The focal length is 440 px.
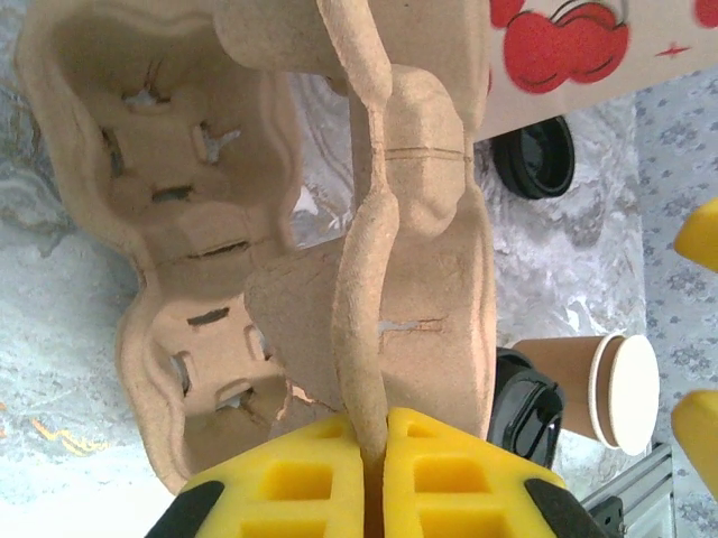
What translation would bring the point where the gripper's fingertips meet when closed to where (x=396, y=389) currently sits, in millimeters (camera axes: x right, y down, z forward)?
(10, 8, 66)

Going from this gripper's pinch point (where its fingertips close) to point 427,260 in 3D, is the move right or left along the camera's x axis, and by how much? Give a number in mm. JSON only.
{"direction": "right", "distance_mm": 21}

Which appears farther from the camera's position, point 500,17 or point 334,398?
point 500,17

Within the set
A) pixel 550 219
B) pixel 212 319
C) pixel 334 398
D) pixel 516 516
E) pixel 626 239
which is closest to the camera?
pixel 516 516

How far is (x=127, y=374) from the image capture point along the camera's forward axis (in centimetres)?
16.2

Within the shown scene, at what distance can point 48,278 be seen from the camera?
18.7 centimetres

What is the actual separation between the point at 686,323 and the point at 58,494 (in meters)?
0.787

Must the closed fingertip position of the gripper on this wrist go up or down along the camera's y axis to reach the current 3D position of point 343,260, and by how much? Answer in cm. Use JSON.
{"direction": "up", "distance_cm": 3.6}

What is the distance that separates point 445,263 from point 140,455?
0.171 metres

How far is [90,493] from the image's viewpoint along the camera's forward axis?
193 mm

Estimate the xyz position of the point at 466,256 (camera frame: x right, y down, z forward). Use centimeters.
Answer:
(3.5, -0.5, 15.0)

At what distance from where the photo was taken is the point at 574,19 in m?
0.210

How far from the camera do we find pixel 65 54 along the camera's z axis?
16.9 centimetres

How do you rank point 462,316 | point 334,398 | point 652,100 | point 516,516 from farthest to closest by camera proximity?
point 652,100
point 462,316
point 334,398
point 516,516

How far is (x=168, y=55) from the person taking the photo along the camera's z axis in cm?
18.7

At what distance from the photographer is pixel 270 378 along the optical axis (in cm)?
23.6

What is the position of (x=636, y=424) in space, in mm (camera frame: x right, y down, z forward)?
(204, 116, 326)

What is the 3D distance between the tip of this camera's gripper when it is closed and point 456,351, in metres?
0.068

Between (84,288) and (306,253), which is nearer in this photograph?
(306,253)

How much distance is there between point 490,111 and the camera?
0.861ft

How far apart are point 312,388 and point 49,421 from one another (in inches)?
6.08

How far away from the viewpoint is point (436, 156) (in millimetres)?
98

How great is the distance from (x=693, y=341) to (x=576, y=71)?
0.622m

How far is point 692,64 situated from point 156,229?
23.7cm

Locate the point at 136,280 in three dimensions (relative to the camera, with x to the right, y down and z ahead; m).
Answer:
(-0.109, 0.005, 0.209)

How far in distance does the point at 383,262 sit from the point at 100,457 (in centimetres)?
19.2

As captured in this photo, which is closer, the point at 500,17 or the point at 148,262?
the point at 148,262
